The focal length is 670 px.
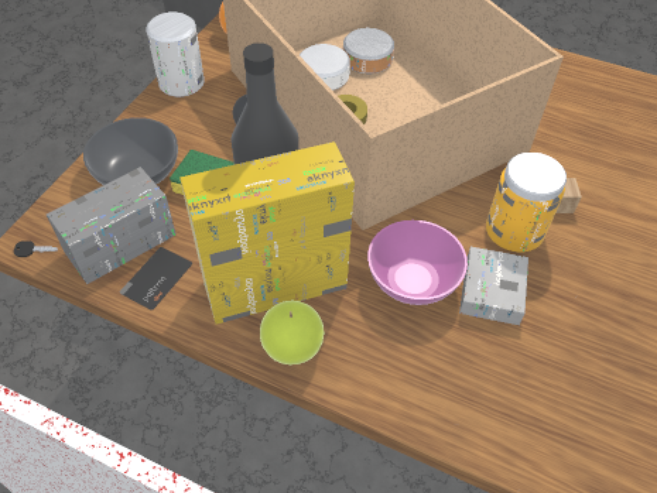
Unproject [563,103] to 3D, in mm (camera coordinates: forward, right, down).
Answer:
(1083, 375, -228)

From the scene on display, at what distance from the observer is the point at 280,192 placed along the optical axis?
0.688m

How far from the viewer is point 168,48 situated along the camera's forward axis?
1001 mm

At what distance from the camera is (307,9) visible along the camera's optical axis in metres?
1.112

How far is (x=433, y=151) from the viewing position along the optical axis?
873 mm

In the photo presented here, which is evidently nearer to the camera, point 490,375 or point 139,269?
point 490,375

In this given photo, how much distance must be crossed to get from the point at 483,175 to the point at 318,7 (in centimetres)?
40.6

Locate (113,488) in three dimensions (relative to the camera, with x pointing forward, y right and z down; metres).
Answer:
(0.654, -0.212, 0.238)

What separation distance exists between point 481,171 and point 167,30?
51.0 cm

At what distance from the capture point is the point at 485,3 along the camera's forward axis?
0.960 metres

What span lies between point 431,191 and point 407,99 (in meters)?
0.209

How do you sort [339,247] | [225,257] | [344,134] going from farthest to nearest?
[344,134] > [339,247] > [225,257]

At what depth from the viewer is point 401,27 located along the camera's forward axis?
1.166 m

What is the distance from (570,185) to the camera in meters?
0.927

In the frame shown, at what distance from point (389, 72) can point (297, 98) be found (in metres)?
0.256

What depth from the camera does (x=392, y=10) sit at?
3.840 ft

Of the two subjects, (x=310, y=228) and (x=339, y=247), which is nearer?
(x=310, y=228)
